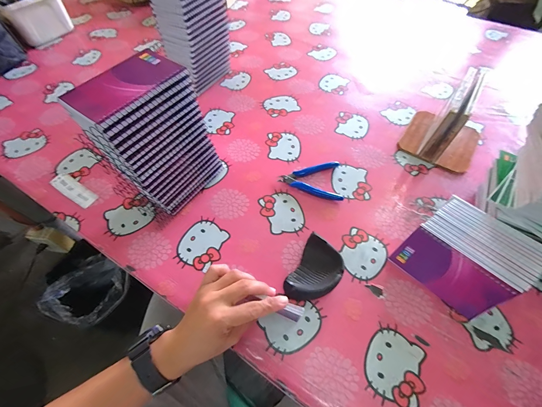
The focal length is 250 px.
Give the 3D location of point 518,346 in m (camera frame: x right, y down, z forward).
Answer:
(0.330, 0.191, 0.338)

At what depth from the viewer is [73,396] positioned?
27.8cm

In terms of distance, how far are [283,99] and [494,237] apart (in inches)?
18.97

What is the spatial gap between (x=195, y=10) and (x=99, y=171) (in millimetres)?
366

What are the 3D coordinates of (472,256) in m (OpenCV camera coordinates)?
(0.262, 0.069, 0.329)

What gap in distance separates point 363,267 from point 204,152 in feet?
1.045

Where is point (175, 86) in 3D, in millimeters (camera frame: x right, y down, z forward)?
(-122, -149, 323)

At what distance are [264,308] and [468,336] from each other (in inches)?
11.47

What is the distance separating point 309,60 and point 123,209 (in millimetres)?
609

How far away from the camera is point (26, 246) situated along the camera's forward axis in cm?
128.8

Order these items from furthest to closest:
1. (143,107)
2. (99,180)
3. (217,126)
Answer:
(217,126), (99,180), (143,107)

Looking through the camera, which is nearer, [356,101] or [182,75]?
[182,75]

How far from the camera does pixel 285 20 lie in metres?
0.830

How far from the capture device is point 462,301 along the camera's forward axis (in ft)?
1.159

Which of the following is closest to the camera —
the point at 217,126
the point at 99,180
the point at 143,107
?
the point at 143,107

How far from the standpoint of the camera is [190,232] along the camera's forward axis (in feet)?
1.400

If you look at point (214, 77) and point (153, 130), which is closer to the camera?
point (153, 130)

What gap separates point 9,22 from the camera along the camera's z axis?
2.129 ft

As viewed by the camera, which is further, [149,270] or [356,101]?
[356,101]

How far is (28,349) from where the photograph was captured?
1.082 meters

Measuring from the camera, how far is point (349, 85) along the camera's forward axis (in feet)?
2.120

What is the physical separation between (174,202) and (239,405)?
1.405ft

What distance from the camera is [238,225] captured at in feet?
1.419
